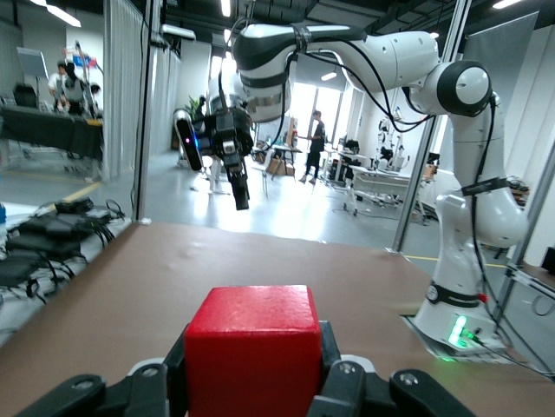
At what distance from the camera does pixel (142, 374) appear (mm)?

around 113 mm

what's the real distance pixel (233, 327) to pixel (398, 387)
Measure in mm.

around 59 mm

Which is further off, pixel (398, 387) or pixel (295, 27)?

pixel (295, 27)

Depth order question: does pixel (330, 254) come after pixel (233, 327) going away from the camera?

yes

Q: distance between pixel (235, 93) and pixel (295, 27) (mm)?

around 157 mm

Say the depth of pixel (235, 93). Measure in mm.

around 634 mm

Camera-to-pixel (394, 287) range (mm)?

around 1198 mm

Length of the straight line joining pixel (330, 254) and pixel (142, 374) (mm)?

around 1354 mm

